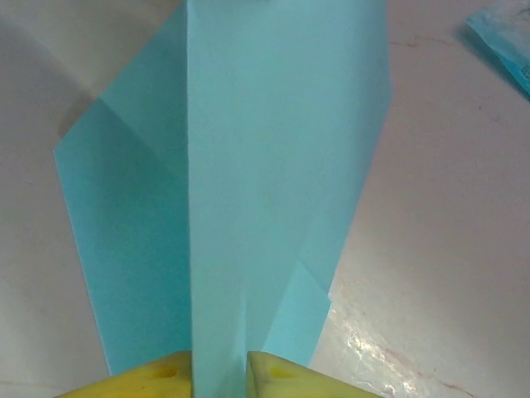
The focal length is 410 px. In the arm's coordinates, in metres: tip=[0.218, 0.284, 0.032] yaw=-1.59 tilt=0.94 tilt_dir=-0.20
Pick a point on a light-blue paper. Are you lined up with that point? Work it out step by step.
Light-blue paper: at (213, 170)
Spot straight below the gripper: (206, 379)
Offset right in the picture ≈ 0.000 m
Offset up in the picture ≈ 0.067 m
Picture right, in the arm's axes = (cos(yaw), sin(yaw)) = (cos(-1.59), sin(-1.59)) = (-0.019, -1.000)
Picture up, in the arm's axes = (-sin(yaw), cos(yaw)) = (1.000, -0.019)
Move = offset right · picture right + offset up · picture up = 0.000 · (-0.019, -1.000) + 0.067 · (1.000, -0.019) = (0.067, -0.001) m
Target = tip + move = (0.218, 0.284) + (0.067, -0.001) = (0.285, 0.283) m
Distance to move = √(0.067² + (-0.001)²) = 0.067 m
Lined up (within 0.02 m)? 0.067 ≥ 0.02, so no
